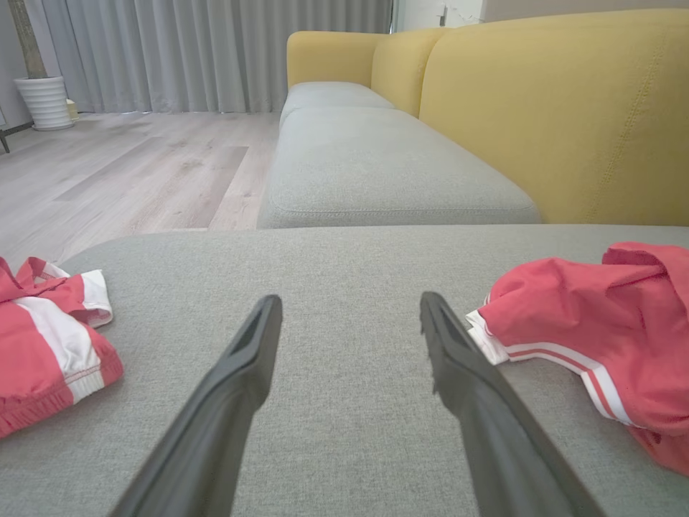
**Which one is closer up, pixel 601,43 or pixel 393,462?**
pixel 393,462

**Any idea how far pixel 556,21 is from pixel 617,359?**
roughly 88.7 centimetres

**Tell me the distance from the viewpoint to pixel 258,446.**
roughly 21.1 centimetres

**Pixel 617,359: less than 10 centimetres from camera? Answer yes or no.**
no

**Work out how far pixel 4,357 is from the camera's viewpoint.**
roughly 22.0 centimetres

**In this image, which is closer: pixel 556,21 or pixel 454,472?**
pixel 454,472

